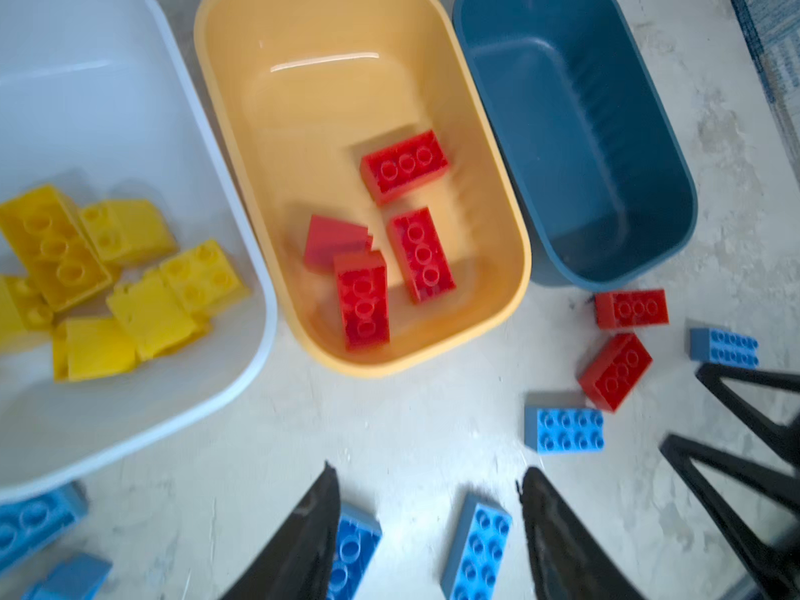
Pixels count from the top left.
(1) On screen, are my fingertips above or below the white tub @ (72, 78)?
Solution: below
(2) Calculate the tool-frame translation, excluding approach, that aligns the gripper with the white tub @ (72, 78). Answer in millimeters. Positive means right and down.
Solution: -235, -106
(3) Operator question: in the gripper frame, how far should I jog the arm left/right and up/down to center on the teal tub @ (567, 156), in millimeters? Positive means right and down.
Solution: 128, -52
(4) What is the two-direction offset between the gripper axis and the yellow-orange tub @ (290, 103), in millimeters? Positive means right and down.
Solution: -107, -92
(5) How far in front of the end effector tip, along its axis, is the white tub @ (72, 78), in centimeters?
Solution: 19.1
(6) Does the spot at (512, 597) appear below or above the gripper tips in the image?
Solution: below
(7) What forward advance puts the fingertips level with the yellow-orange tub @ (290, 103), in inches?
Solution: 8.7
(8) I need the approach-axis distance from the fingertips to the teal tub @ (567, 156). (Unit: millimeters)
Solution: 279
